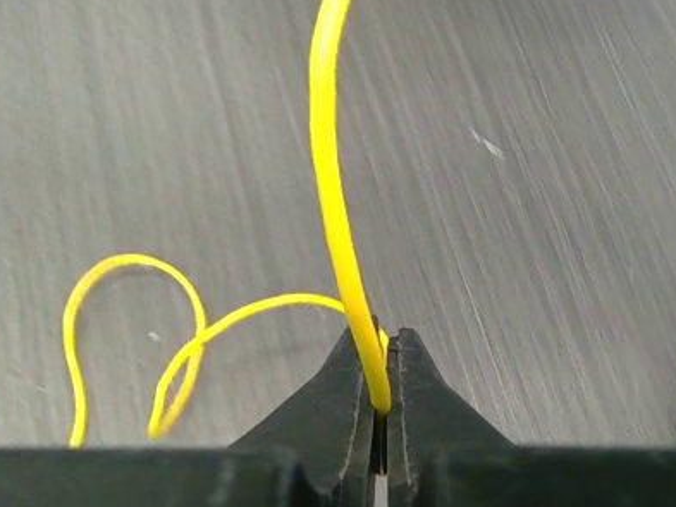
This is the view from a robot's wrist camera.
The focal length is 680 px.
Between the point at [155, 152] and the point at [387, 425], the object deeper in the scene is the point at [155, 152].
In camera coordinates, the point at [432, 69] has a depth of forty centimetres.
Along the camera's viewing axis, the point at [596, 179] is forty centimetres out.
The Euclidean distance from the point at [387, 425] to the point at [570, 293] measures thirty centimetres.
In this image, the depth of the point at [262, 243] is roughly thirty-four centimetres.
